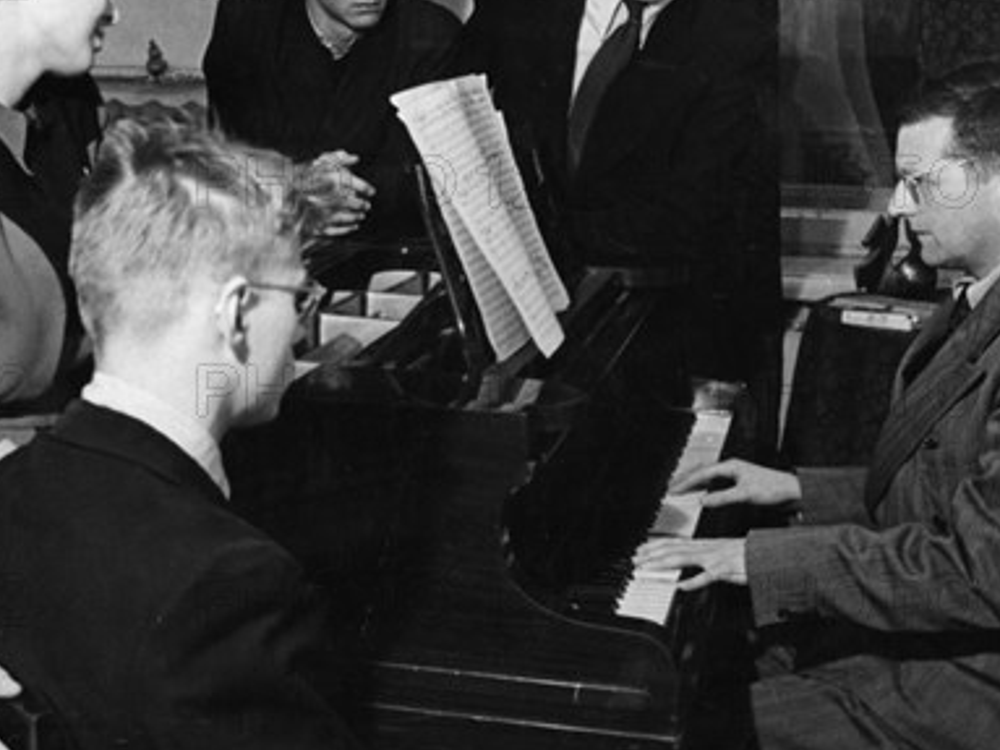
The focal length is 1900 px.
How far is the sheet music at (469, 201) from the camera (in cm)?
256.8
